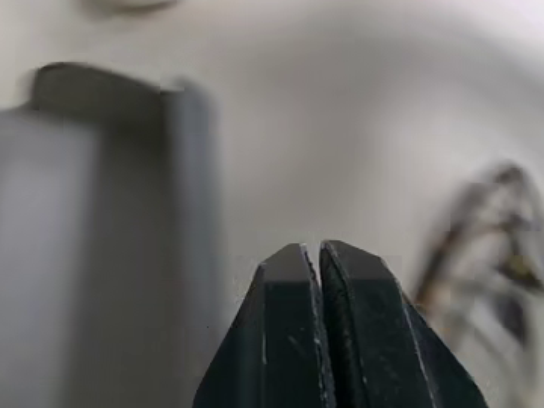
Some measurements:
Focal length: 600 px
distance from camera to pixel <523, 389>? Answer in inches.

7.7 in

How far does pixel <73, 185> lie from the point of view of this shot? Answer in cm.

17.6 cm

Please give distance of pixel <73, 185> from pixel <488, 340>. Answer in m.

0.144 m

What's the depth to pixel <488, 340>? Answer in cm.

20.3 cm

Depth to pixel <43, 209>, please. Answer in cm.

16.7 cm

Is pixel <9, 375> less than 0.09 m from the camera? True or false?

false

